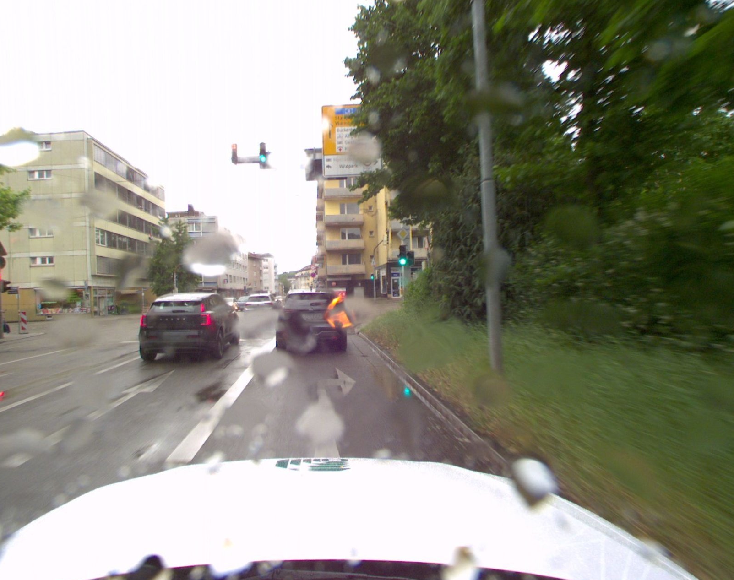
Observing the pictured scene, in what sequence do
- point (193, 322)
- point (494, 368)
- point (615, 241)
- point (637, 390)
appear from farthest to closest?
point (193, 322), point (615, 241), point (494, 368), point (637, 390)

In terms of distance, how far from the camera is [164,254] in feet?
178

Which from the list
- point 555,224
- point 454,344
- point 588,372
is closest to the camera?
point 588,372

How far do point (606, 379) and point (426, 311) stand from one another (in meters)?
7.98

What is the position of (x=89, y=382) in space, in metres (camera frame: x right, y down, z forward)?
(-4.90, 1.62, 7.20)

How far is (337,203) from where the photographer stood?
172 ft

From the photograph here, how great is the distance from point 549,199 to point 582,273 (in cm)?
271

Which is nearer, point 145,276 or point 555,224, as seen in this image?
point 555,224

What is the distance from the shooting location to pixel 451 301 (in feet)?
31.1

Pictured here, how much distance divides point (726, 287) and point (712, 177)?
1.37 m

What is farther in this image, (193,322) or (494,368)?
(193,322)

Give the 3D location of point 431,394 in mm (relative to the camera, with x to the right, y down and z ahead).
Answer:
(826, 1436, 6349)

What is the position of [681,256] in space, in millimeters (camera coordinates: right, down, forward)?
(3182, -347, 5110)

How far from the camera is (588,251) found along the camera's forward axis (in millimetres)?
6078

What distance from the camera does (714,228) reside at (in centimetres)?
383

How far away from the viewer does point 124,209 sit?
167ft

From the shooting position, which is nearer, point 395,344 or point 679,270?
point 679,270

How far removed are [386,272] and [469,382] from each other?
41519 mm

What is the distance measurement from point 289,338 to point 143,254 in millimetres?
54575

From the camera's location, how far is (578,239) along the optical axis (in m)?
6.98

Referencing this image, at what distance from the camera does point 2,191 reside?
56.5ft

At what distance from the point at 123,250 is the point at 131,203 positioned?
675 cm

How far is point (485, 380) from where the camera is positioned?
5.56 meters
